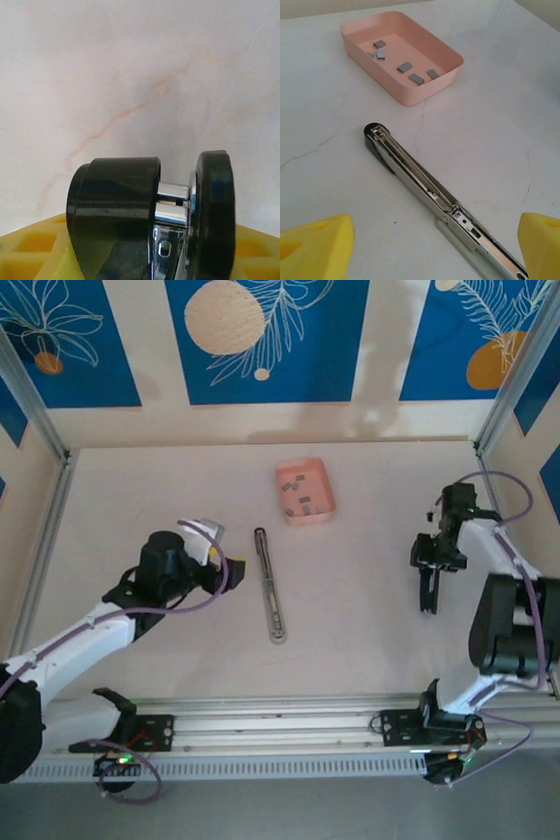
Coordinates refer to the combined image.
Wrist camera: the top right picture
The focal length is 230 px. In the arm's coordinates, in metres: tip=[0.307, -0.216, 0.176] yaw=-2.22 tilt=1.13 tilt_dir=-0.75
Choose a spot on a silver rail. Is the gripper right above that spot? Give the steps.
Silver rail: at (421, 178)
Spot straight below the gripper: (401, 278)
Error right in the image ~ 0.011 m
Error up in the image ~ 0.093 m
Image right, in the arm's axes = (cos(yaw), sin(yaw)) = (cos(-2.22), sin(-2.22)) = (-0.605, -0.797)
Image up, in the arm's axes = (-sin(yaw), cos(yaw)) = (0.797, -0.605)
Move = error right * image right + error up * image up = 0.011 * (-0.605, -0.797) + 0.093 * (0.797, -0.605) = (0.067, -0.065) m
Target = tip + move = (0.307, -0.216) + (0.067, -0.065) = (0.374, -0.281) m
Length of the move = sqrt(0.067**2 + (-0.065)**2) = 0.093 m
Lined up (within 0.02 m)? 0.093 >= 0.02, so no
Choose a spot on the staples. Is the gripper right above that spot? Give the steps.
Staples: at (416, 78)
Spot straight below the gripper: (401, 278)
Error right in the image ~ -0.002 m
Error up in the image ~ 0.282 m
Image right, in the arm's axes = (cos(yaw), sin(yaw)) = (cos(-2.22), sin(-2.22)) = (-0.605, -0.797)
Image up, in the arm's axes = (-sin(yaw), cos(yaw)) = (0.797, -0.605)
Move = error right * image right + error up * image up = -0.002 * (-0.605, -0.797) + 0.282 * (0.797, -0.605) = (0.226, -0.169) m
Target = tip + move = (0.307, -0.216) + (0.226, -0.169) = (0.533, -0.385) m
Length of the move = sqrt(0.226**2 + (-0.169)**2) = 0.282 m
Lined up (within 0.02 m)? 0.282 >= 0.02, so no
